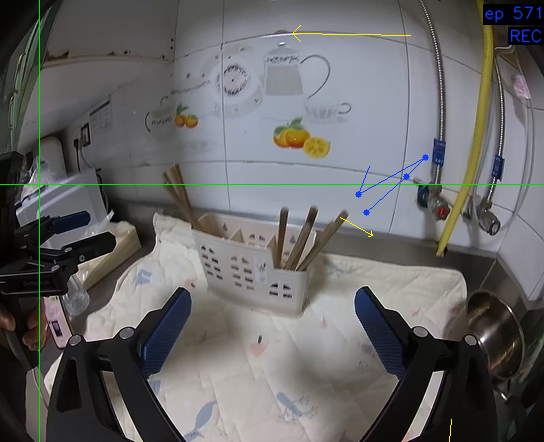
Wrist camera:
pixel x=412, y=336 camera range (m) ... 0.061
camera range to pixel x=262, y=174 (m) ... 0.387
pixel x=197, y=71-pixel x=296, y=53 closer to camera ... pixel x=296, y=53
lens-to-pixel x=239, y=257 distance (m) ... 0.302
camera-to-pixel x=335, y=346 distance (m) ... 0.281
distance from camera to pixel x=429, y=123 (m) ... 0.238
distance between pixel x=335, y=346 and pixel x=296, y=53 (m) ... 0.481
